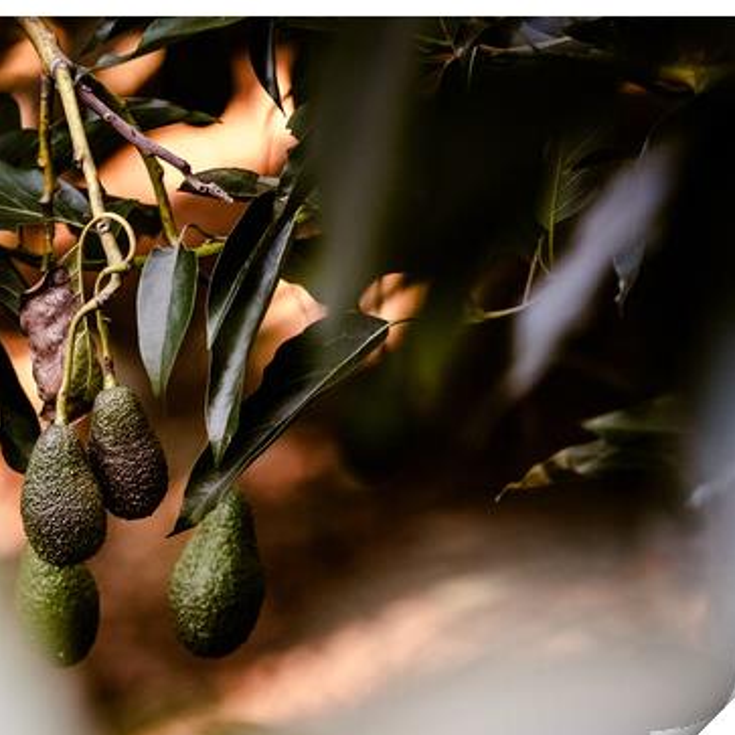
From the lens, the green fruit at x=219, y=582 is about 4 ft away.
From the viewpoint of this photo, the avocado tree branch at x=71, y=120 is 4 ft away.
From where the picture was taken, the green leaf at x=241, y=331 is about 4 ft away.
The spot at x=27, y=588 sits 4 ft from the camera.
The camera is separated from the spot at x=292, y=393 by 4 ft.
